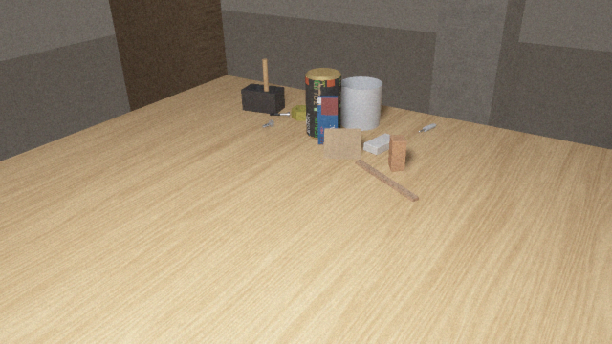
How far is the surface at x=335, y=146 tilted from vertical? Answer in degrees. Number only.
53

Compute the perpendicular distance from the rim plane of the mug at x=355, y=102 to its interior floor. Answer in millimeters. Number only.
82

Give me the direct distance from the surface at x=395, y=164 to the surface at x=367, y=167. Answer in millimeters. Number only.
45

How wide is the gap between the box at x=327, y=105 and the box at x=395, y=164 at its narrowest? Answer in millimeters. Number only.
113

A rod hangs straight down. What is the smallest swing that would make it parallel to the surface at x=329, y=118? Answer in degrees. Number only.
0

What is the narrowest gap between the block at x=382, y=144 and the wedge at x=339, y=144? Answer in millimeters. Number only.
6

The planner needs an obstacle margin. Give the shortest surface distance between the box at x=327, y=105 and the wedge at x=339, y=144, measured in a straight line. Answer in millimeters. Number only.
7

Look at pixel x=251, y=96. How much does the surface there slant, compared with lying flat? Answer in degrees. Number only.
90

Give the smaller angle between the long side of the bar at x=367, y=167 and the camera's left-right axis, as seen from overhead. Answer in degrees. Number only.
60

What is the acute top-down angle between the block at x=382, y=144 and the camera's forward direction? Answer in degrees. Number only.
48

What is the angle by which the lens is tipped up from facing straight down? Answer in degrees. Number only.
62

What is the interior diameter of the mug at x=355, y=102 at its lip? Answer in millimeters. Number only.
79

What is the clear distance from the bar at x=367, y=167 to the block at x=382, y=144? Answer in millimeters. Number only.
39

